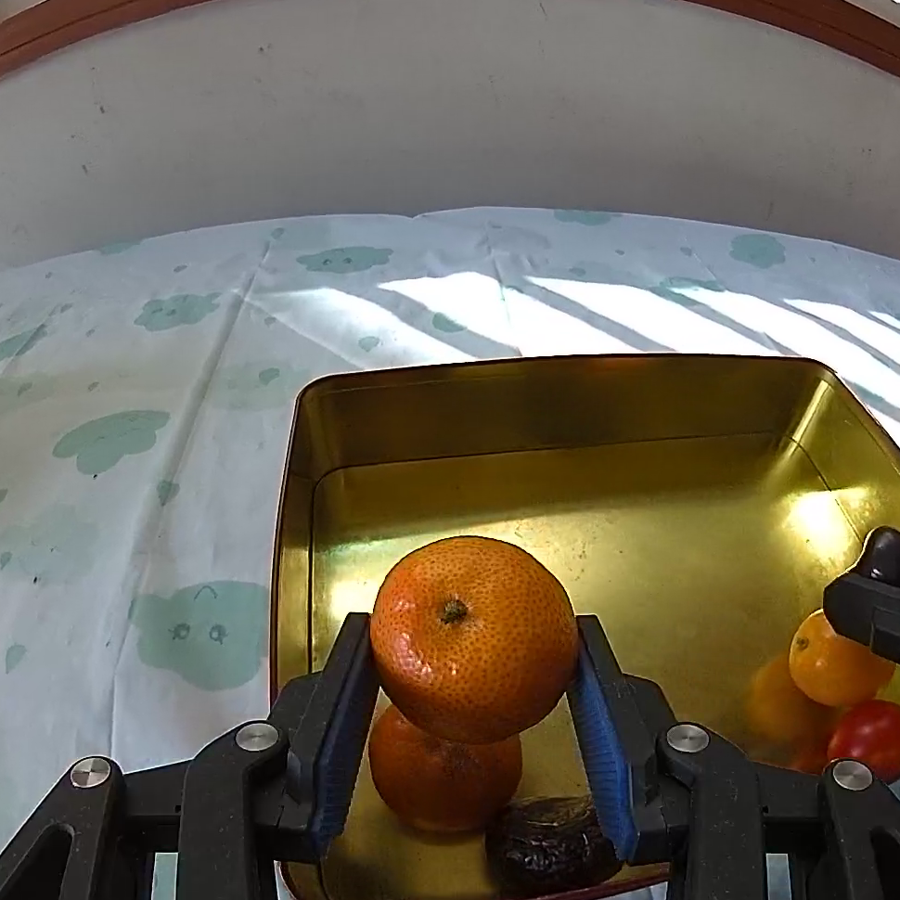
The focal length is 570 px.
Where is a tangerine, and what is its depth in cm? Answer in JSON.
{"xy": [474, 636], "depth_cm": 9.6}
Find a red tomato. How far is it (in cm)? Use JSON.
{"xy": [876, 733], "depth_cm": 13.3}
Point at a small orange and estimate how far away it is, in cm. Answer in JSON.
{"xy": [432, 783], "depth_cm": 12.6}
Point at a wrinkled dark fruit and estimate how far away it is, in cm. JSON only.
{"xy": [546, 846], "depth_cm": 11.1}
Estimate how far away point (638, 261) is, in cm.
39.8
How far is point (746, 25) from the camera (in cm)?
40.4
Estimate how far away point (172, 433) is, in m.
0.253
